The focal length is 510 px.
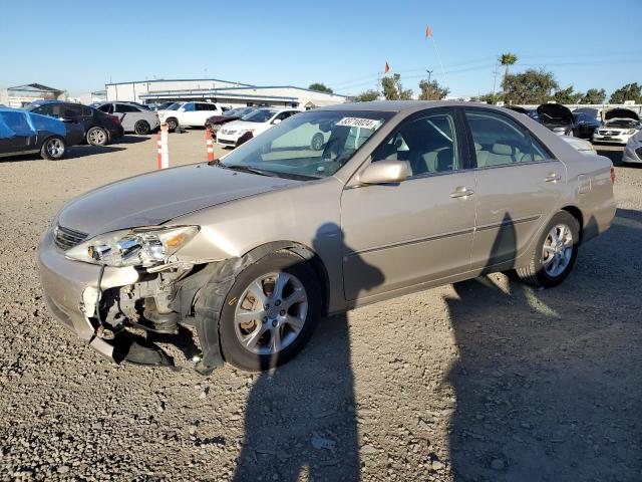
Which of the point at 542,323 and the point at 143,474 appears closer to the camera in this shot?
the point at 143,474

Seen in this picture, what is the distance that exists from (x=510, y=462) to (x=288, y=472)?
1043 mm

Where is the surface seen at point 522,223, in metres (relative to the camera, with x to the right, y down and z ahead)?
(1.66, -0.14, 4.23)

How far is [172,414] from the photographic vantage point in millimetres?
2758

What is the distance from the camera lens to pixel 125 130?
2477 cm

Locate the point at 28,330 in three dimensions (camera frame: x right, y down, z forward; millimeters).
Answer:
(-2060, 633, 3617)

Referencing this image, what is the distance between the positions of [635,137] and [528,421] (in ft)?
47.7

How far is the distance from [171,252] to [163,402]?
2.74 feet

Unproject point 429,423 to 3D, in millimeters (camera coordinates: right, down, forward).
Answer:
(576, 963, 2715)

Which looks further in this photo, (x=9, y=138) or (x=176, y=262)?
(x=9, y=138)

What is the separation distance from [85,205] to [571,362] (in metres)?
3.38

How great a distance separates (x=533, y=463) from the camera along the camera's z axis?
2416 millimetres

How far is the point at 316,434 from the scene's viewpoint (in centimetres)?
261

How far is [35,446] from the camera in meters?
2.45

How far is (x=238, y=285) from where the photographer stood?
2914 millimetres

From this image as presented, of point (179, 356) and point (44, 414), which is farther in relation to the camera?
point (179, 356)

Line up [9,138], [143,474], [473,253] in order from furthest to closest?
[9,138]
[473,253]
[143,474]

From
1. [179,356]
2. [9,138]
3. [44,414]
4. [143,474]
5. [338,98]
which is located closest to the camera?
[143,474]

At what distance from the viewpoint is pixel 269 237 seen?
3.01 m

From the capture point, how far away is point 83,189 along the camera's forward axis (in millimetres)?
9516

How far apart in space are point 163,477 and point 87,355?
1347mm

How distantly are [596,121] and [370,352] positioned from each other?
24424 millimetres

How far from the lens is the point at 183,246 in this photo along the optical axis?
283 centimetres
